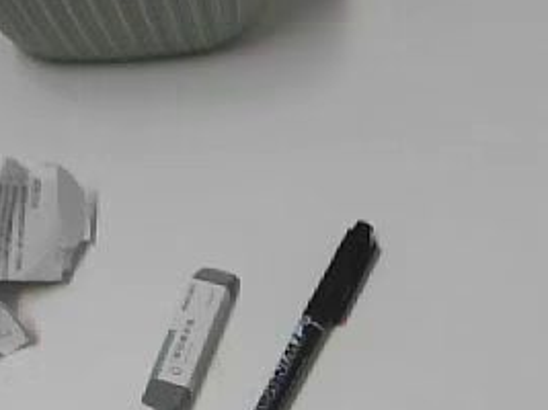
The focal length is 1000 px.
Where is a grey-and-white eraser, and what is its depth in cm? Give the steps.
Location: (185, 353)
Edges: (169, 332), (215, 350)
Apparent size = √((215 − 169)² + (350 − 332)²) = 49 px
Actual size ≈ 1.9 cm
Distance from the camera = focal length × actual size / apparent size = 1000 × 1.9 / 49 = 38.8 cm
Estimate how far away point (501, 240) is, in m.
0.393
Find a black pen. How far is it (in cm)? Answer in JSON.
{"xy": [327, 310], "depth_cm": 37.8}
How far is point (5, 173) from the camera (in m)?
0.382
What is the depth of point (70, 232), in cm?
40.6
